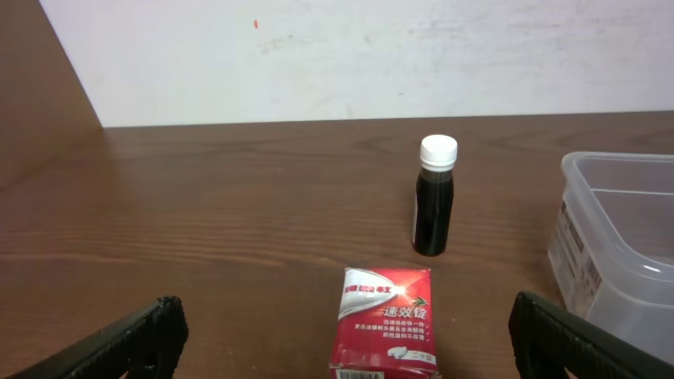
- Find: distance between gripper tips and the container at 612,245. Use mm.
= 187
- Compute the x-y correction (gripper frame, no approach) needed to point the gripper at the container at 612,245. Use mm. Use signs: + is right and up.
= [158, -43]
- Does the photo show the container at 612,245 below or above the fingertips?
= above
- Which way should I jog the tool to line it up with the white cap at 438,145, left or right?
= right
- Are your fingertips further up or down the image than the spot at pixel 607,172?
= down
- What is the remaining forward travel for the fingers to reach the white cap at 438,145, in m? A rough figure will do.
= 0.20
